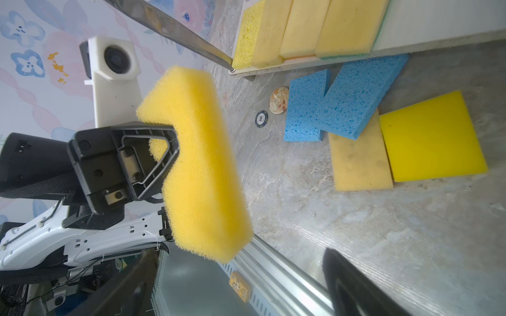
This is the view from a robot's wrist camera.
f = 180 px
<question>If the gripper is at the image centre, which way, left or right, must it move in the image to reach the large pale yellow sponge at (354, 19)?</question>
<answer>right</answer>
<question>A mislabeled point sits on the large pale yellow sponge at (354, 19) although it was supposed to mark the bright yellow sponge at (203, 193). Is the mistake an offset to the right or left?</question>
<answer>right</answer>
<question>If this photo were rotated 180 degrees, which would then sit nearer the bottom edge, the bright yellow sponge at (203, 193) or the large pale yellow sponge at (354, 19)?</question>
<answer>the large pale yellow sponge</answer>
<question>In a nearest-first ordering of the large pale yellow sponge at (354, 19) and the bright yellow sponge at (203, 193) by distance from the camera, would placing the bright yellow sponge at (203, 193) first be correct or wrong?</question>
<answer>correct</answer>
